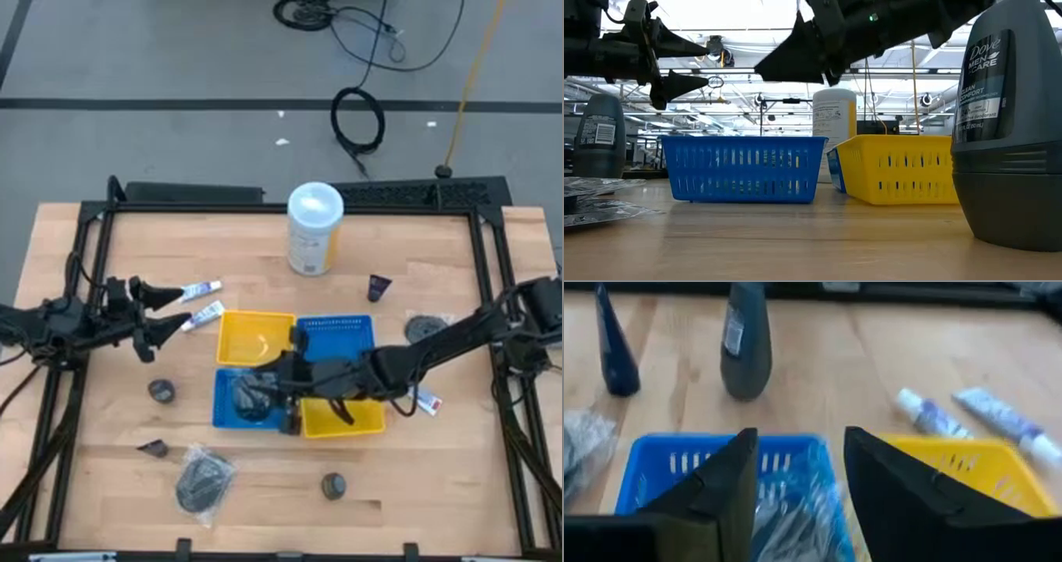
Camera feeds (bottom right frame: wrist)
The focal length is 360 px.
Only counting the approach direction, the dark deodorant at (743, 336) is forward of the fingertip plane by 0.172 meters.
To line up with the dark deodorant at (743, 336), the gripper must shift left.
